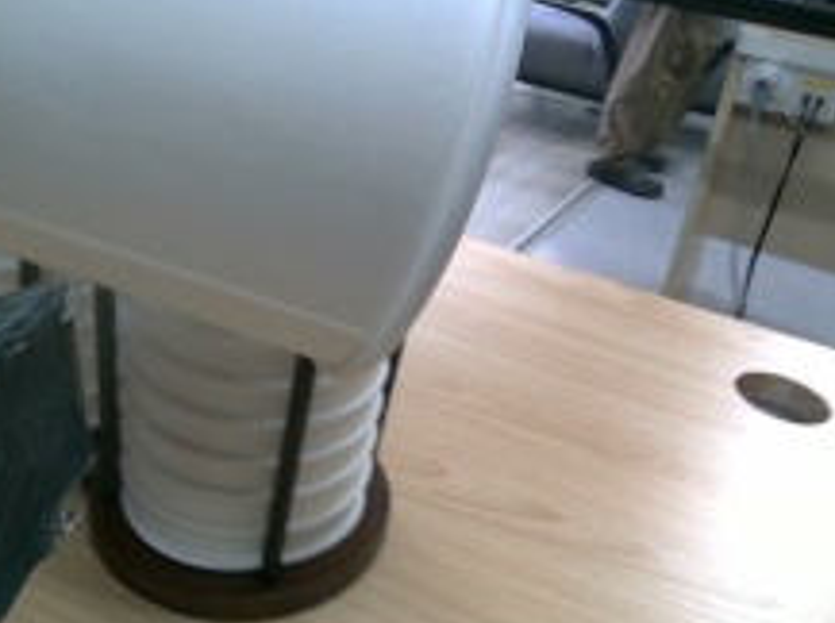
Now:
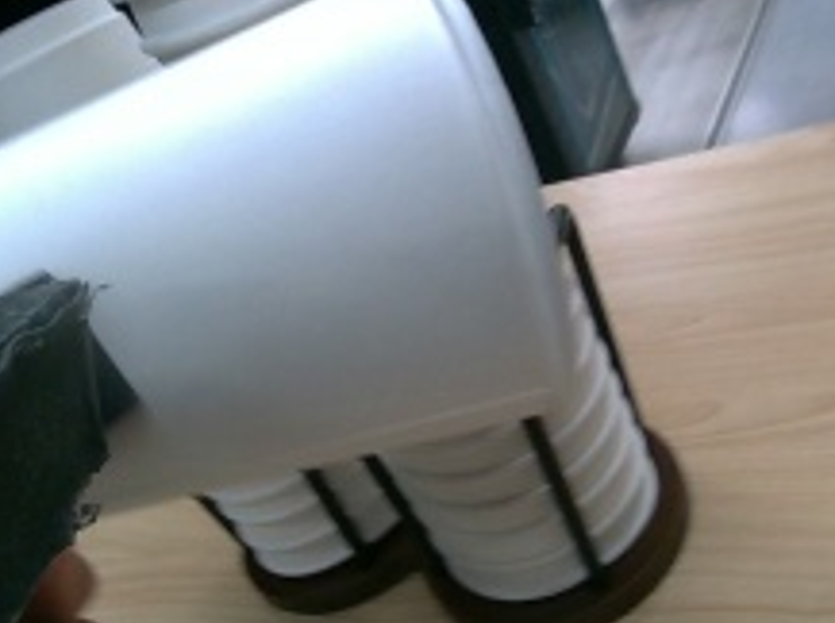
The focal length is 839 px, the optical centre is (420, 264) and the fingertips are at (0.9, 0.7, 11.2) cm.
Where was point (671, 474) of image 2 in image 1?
[377, 511]
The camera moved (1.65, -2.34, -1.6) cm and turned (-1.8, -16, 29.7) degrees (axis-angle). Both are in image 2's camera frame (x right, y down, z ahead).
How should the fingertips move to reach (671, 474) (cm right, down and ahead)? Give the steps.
In image 1: (377, 511)
Lens distortion: small
Corrected for the turn = (377, 511) rotated by (1.8, 16, -29.7) degrees = (732, 421)
Disparity in x = 732 − 671 = 61 px
Pixels from centre = 732 − 420 = 312 px
Depth = (focal length × move right − pixels from centre × move ahead) ÷ disparity = (839 × 1.65 − 312 × (-1.6)) ÷ 61 = (1384.35 − (-499.2)) ÷ 61 = 1883.55 ÷ 61 = 30.9 cm
Right of the camera = (x − centre x) × depth ÷ focal length = (671 − 420) × 30.9 ÷ 839 = 9.2 cm
Down from the camera = (y − centre y) × depth ÷ focal length = (474 − 264) × 30.9 ÷ 839 = 7.7 cm
From the fingertips = (right, down, depth) − fingertips = (9.2, 7.7, 30.9) − (0.9, 0.7, 11.2) = (8.3, 7.0, 19.7) cm
Would the fingertips close on that exact spot? no
